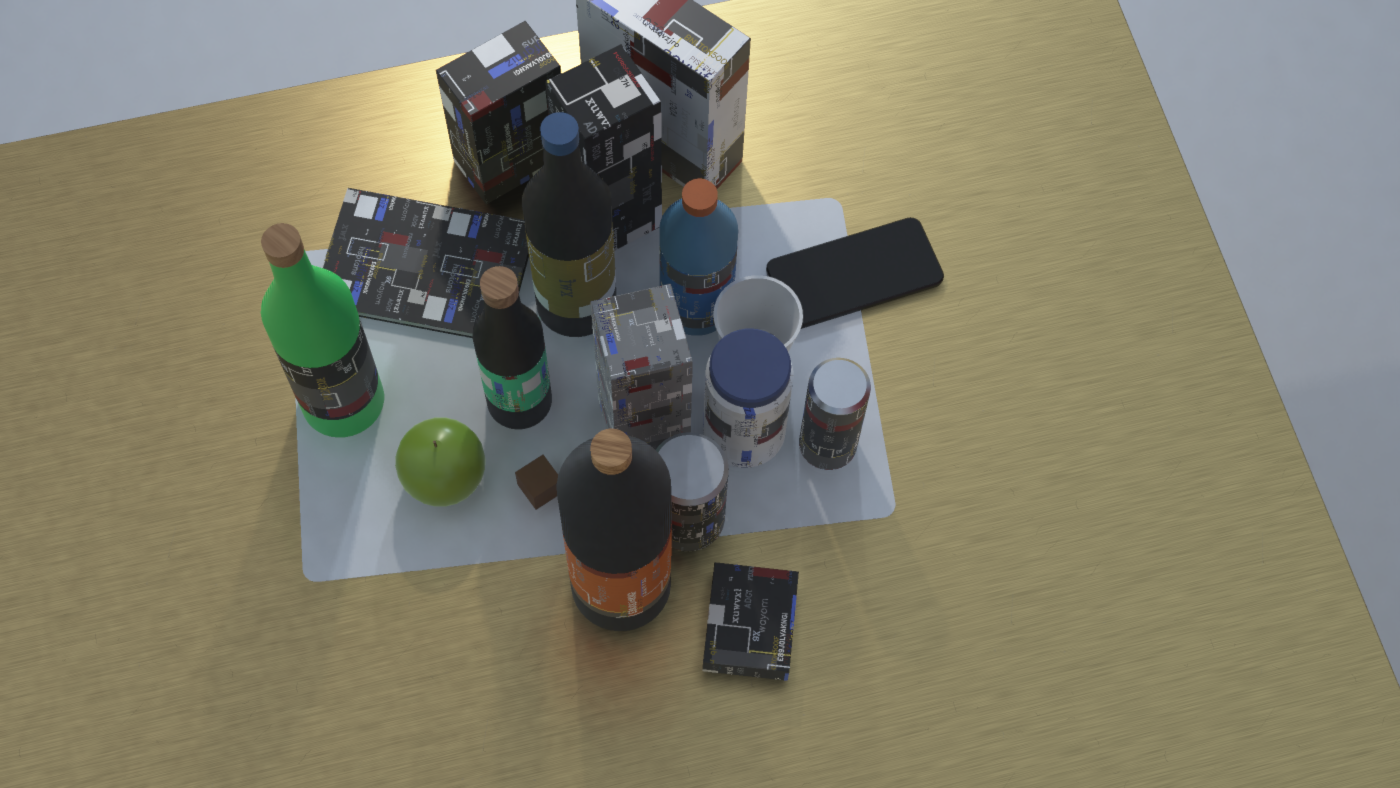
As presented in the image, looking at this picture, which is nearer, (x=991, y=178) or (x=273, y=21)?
(x=991, y=178)

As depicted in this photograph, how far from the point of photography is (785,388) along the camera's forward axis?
1.579 m

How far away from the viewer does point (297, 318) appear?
59.42 inches

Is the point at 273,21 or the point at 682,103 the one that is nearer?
the point at 682,103

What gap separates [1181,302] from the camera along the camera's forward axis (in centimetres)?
177.2

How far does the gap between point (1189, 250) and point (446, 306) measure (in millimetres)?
709

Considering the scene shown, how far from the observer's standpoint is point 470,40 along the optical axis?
2.705 metres

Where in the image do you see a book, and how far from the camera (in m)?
[421, 259], 1.764 m

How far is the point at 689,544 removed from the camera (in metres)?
1.640

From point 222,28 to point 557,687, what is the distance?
4.791 feet

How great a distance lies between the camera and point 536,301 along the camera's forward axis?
68.25 inches

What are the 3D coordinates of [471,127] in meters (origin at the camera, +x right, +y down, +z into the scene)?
(-0.205, -0.239, 1.680)

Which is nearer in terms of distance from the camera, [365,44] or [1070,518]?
[1070,518]

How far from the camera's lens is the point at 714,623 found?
1605 millimetres

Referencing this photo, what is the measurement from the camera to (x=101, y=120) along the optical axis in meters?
2.640

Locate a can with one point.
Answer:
(834, 413)

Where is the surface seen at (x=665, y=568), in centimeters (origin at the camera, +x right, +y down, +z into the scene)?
(-2.9, 14.5, 155.2)

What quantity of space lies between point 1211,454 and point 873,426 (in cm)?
30.9

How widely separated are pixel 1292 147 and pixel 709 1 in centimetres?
85.9
